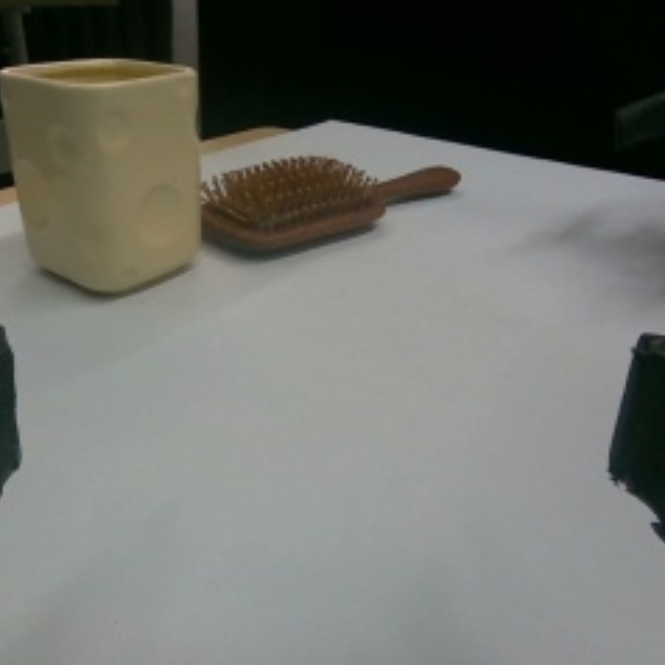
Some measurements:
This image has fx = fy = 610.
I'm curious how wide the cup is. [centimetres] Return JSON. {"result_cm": 9.9}
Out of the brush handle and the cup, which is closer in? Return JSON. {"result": "cup"}
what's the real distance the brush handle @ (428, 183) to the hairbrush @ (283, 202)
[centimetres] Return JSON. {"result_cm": 15.7}
